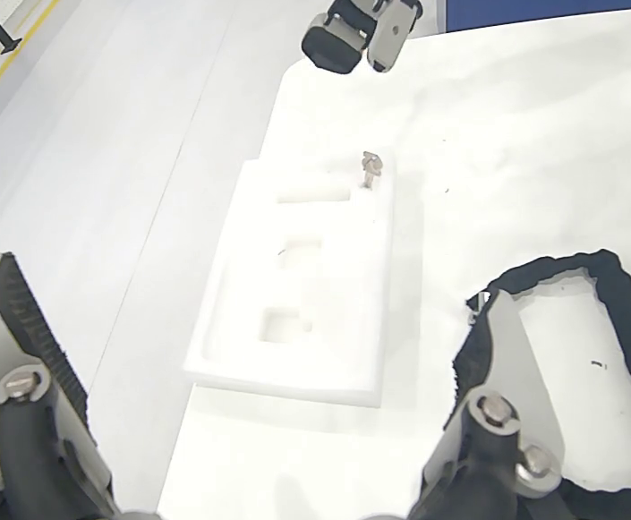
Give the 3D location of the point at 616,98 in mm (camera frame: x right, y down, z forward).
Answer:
(364, -196, 549)

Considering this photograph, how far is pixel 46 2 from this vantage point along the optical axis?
3.13m

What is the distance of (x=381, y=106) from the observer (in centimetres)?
64.4

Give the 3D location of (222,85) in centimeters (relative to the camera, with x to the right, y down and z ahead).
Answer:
(-40.8, -77.0, 186.2)

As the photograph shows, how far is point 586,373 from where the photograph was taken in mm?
387

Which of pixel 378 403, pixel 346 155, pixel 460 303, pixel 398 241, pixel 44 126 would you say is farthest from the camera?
pixel 44 126

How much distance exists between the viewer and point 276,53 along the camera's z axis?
1.89m

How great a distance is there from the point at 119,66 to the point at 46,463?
260.9cm

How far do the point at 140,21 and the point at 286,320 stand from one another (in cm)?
268.9

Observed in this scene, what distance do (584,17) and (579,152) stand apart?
10.50 inches

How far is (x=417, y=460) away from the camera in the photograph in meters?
0.38

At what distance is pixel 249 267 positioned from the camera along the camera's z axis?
1.626 ft

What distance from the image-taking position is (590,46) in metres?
0.61

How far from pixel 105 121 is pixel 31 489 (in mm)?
2229

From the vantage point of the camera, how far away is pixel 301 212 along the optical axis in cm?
52.7

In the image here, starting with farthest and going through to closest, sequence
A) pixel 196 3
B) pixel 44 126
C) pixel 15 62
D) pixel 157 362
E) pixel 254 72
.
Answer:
pixel 15 62
pixel 196 3
pixel 44 126
pixel 254 72
pixel 157 362

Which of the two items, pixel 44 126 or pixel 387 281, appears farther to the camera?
pixel 44 126

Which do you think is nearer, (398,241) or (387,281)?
(387,281)

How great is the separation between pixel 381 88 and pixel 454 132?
0.15 metres

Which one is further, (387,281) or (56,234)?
(56,234)

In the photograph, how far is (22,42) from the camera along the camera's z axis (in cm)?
282.9

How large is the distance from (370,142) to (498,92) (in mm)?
179

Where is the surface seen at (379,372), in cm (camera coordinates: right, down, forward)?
(5.7, 10.1, 39.1)
